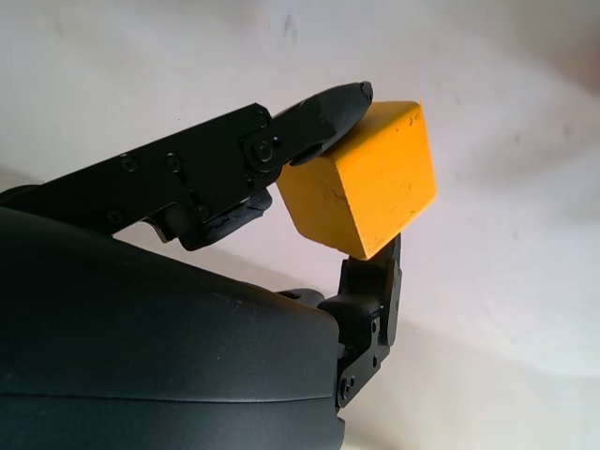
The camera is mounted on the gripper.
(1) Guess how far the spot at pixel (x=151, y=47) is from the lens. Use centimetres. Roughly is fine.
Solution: 23 centimetres.
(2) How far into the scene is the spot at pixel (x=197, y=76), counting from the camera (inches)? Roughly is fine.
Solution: 9 inches.
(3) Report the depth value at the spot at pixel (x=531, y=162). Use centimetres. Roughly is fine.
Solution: 22 centimetres.
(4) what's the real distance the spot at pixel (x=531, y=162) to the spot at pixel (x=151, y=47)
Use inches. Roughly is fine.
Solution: 10 inches.
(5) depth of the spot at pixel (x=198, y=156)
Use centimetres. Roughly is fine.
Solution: 8 centimetres.
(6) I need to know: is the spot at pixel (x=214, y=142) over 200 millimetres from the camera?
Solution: No.
